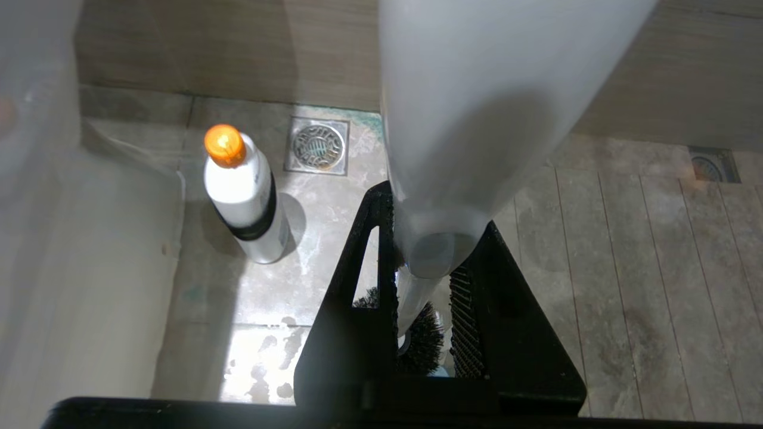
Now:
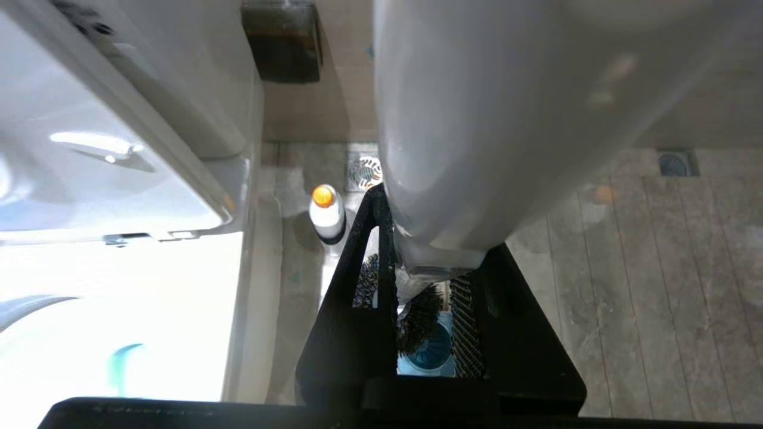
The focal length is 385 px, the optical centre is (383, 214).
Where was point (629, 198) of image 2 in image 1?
[664, 205]
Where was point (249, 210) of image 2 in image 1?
out of view
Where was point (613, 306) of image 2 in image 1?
[653, 350]
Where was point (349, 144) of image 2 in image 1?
[295, 106]
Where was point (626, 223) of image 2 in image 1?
[662, 237]
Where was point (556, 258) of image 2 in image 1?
[577, 280]
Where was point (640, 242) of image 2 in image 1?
[681, 262]
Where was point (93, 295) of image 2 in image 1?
out of view
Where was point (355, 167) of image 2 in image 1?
[303, 138]
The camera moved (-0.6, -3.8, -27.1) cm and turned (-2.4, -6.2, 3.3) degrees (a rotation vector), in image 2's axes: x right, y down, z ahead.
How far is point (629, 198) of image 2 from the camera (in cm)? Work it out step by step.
Match in image 1: (664, 205)
Lens distortion: small
Corrected for the turn = (664, 205) rotated by (2.4, 6.2, -3.3) degrees = (733, 168)
Parallax in x = 733 - 629 = 104 px
Pixels from centre = 733 - 383 = 350 px
Depth = (focal length × move right - pixels from centre × move ahead) / parallax = (385 × (-0.6) - 350 × (-27.1)) / 104 = (-231 - (-9485)) / 104 = 9254 / 104 = 89.0 cm
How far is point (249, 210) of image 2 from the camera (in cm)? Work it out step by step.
Match in image 1: out of view, so can't triangulate
Depth by eye ≈ 45.5 cm
